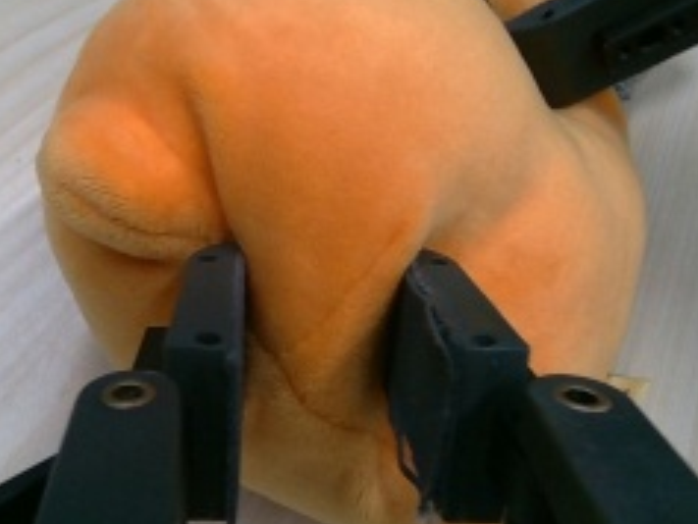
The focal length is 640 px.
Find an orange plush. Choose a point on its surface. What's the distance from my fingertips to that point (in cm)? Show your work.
Where the fingertips would meet: pixel (320, 301), depth ≈ 11.2 cm
Orange plush: pixel (301, 116), depth ≈ 8.6 cm
Forward = object depth - fingertip depth = 8.6 - 11.2 = -2.6 cm
Right of the fingertips ≈ -0.5 cm
Down from the fingertips ≈ -2.6 cm
Total distance = √(forward² + right² + down²) = √((-2.6)² + (-0.5)² + (-2.6)²) = 3.7 cm
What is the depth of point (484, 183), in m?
0.094
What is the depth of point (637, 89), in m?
0.302
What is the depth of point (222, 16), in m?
0.087
